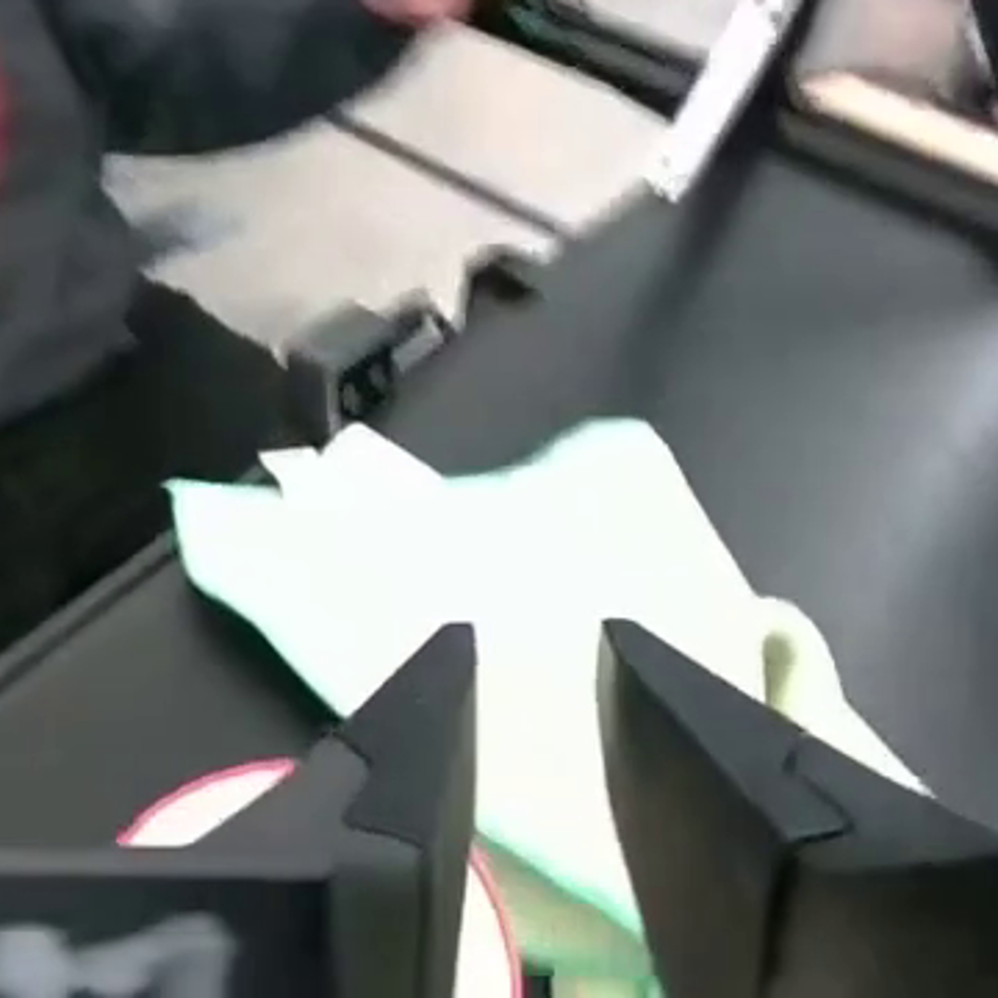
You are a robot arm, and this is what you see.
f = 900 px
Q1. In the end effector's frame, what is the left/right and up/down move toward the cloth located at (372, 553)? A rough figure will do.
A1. In the gripper frame, pointing the fingers straight at the cloth located at (372, 553) calls for a shift of 4 cm left and 8 cm down.

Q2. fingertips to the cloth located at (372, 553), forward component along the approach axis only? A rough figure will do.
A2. 21 cm from the fingertips.

